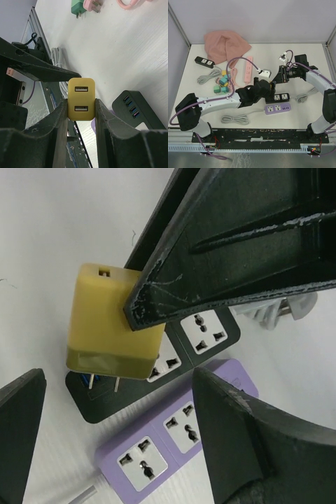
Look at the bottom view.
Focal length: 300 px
The estimated depth of the yellow plug near (101,318) from the camera is 11.9 centimetres.
The straight-line distance between the surface at (159,364) and the black socket strip near (213,332) is 5.6 centimetres.
Between the black socket strip near (213,332) and the surface at (281,348), the one that lies farther from the camera is the surface at (281,348).
Seen from the camera, the surface at (90,483) lies at a depth of 25.9 centimetres.
Between the surface at (202,208) and the surface at (289,476), the object deeper in the scene is the surface at (202,208).
Of the two, the surface at (177,379) and the surface at (285,446), the farther is the surface at (177,379).
From the lens, the surface at (159,364) is about 25.9 centimetres away.
